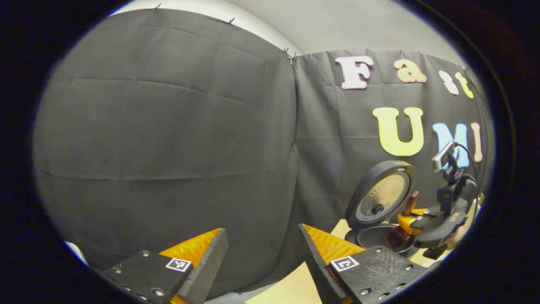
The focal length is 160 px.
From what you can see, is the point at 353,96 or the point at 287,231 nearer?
the point at 353,96

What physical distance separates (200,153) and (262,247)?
28.69 inches

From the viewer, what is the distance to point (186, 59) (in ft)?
1.684

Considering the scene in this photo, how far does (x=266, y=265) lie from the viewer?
796 mm

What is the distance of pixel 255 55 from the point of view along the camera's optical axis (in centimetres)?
85.0

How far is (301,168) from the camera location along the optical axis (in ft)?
3.315

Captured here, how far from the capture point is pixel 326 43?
2.257m

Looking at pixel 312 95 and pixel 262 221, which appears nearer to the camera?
pixel 262 221

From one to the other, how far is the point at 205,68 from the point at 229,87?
175 mm

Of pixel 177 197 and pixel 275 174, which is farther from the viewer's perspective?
pixel 275 174

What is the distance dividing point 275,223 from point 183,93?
3.089 feet

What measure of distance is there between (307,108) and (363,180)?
31.67 inches

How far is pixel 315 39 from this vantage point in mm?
2222

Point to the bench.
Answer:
[292,289]

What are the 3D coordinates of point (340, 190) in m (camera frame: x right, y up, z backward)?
(0.434, -0.262, -0.848)

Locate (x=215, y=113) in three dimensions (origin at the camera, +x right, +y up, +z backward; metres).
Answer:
(-0.242, 0.198, -0.640)

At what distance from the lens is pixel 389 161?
0.346m

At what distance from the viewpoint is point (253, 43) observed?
0.848 m
